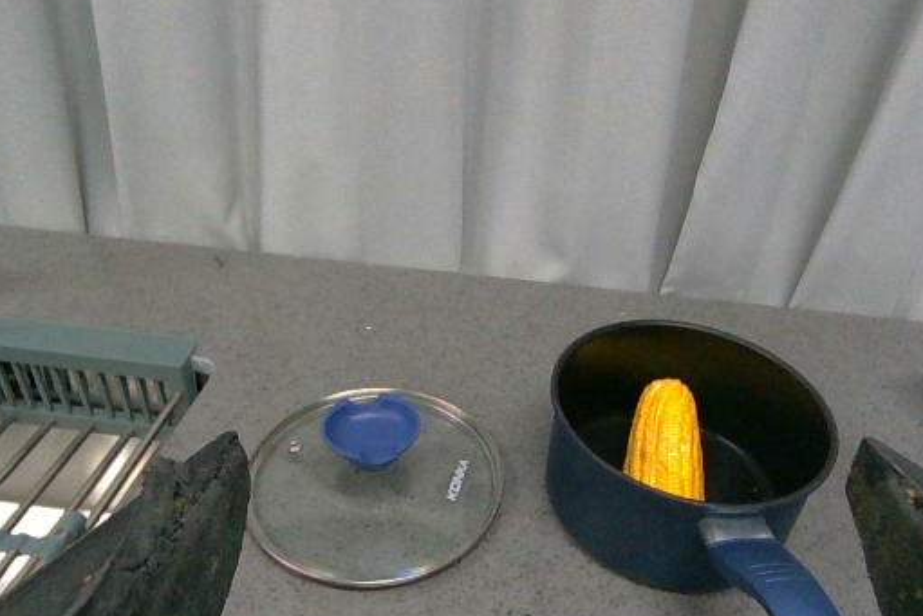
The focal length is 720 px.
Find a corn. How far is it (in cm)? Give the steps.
Pixel: (663, 454)
Opposite edges: (629, 439), (699, 439)
Apparent size = 699 − 629 = 70 px
Actual size ≈ 4.3 cm
Depth = focal length × actual size ÷ apparent size = 720 × 4.3 ÷ 70 = 44.2 cm
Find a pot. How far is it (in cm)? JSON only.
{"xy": [768, 425], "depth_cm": 49.0}
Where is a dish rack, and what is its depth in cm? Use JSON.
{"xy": [37, 443], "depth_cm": 58.5}
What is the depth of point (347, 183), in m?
0.68
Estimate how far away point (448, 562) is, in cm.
42.9
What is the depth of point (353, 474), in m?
0.49
